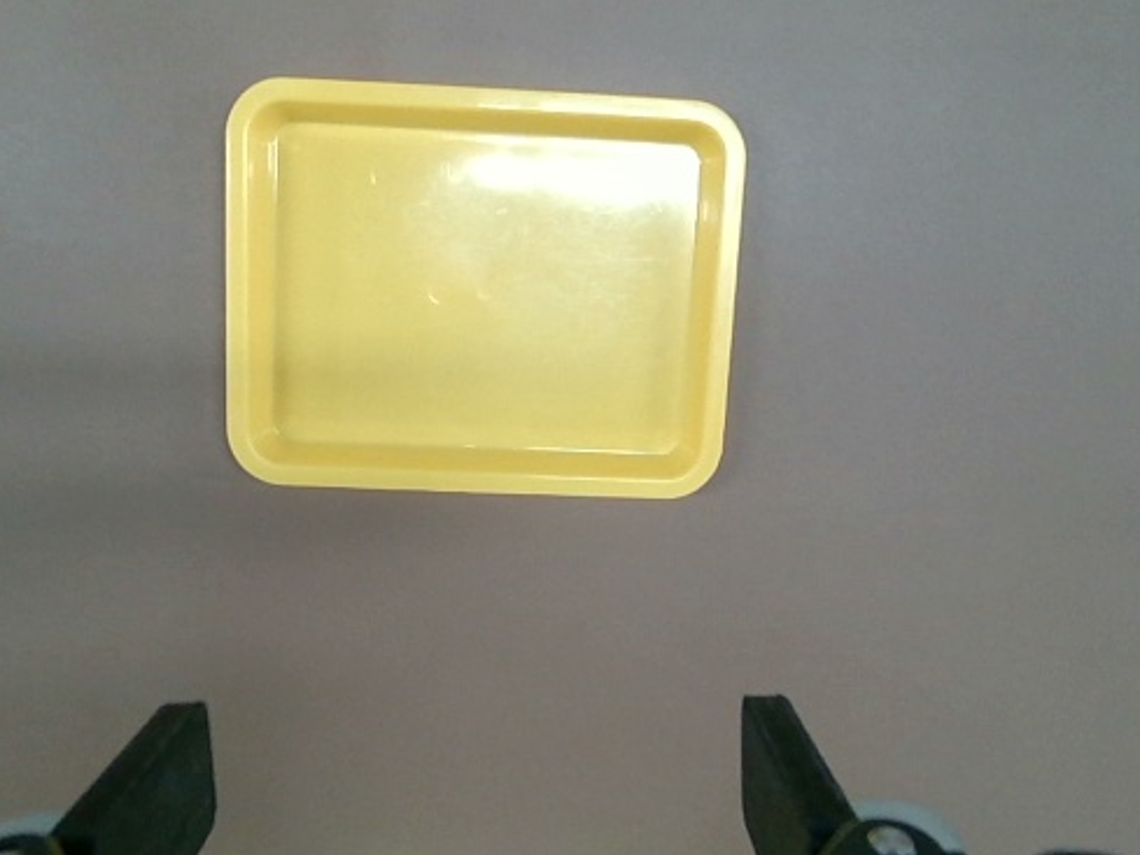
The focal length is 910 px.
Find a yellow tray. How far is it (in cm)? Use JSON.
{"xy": [481, 278], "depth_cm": 61.7}
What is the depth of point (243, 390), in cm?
59.7
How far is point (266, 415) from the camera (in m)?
0.619
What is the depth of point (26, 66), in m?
0.582
